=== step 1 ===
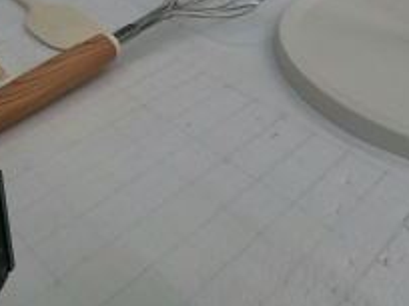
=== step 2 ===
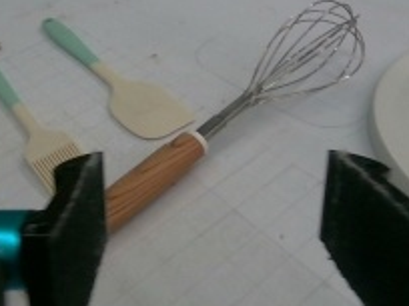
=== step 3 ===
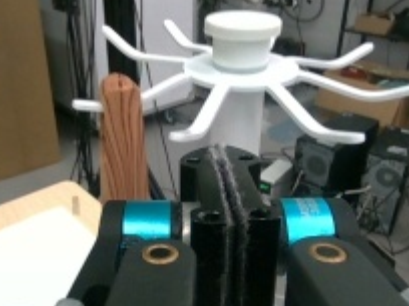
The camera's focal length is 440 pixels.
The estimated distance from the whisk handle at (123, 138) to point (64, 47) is 2379 mm.
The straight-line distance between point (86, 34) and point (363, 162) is 1244 mm.
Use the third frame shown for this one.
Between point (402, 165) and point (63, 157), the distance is 1586 mm.
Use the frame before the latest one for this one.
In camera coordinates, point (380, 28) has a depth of 360 mm.
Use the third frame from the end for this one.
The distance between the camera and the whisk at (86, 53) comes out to 237 mm.
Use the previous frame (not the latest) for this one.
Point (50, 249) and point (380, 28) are 353 mm apart.
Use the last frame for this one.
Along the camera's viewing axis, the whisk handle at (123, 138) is 133 mm out.
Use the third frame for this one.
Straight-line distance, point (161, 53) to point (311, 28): 1439 mm.
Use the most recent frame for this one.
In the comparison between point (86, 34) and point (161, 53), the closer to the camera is point (86, 34).
